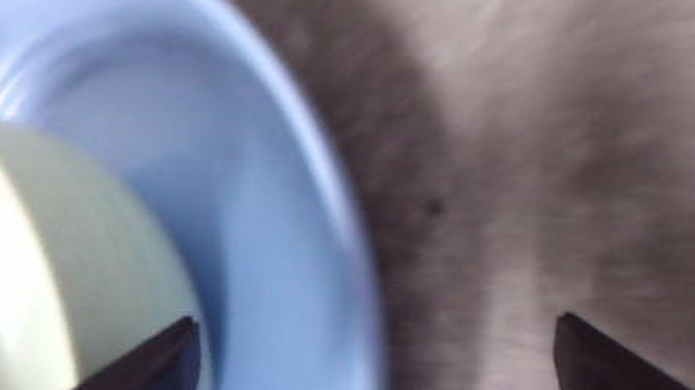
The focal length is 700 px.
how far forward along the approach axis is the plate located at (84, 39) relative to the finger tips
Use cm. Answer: 8.8 centimeters.
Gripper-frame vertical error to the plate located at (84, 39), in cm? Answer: Up: 3.6 centimeters.
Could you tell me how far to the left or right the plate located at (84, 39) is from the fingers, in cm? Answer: Left: 8.0 centimeters.
